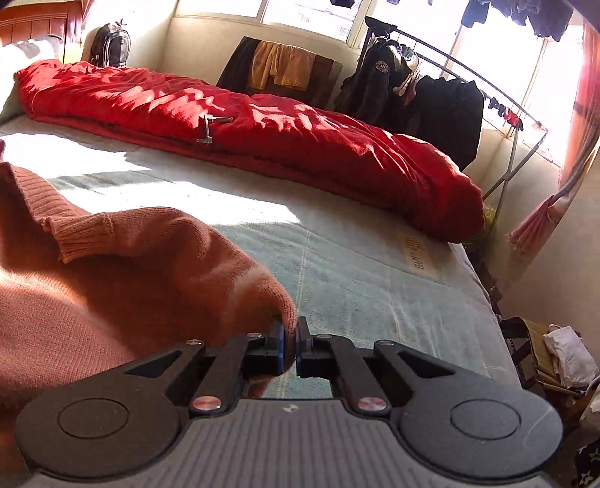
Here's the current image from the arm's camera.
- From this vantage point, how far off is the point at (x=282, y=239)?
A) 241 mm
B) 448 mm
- B)
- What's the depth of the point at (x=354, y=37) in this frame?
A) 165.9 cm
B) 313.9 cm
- A)
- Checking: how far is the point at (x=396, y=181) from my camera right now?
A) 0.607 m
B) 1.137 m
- A)
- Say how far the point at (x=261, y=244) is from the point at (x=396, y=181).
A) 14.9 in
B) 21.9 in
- A)
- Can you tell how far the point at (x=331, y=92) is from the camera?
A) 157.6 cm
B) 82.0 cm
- A)
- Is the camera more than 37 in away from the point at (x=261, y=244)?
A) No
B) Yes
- A)
